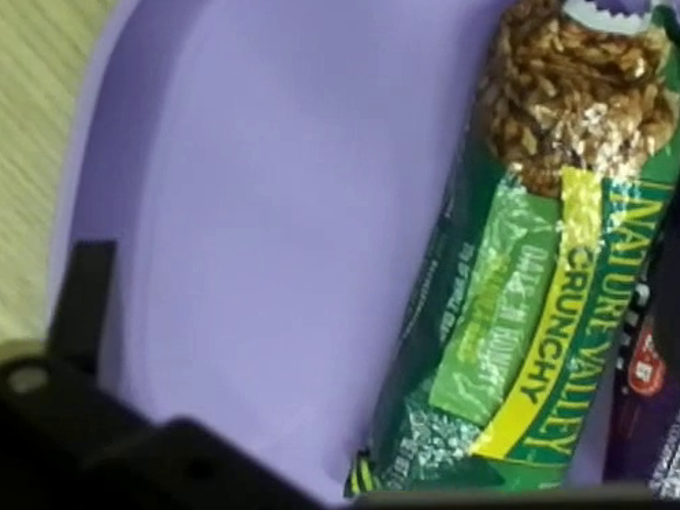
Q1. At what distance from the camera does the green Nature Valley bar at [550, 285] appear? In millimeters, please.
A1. 210 millimeters.

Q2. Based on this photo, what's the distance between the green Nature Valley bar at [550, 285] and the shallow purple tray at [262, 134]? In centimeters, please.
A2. 7.0 centimeters.

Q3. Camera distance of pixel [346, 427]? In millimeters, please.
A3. 255 millimeters.

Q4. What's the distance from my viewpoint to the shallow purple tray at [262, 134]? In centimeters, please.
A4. 22.6 centimeters.

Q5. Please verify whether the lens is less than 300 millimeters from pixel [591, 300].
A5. Yes.

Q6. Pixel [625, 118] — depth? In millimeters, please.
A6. 200 millimeters.

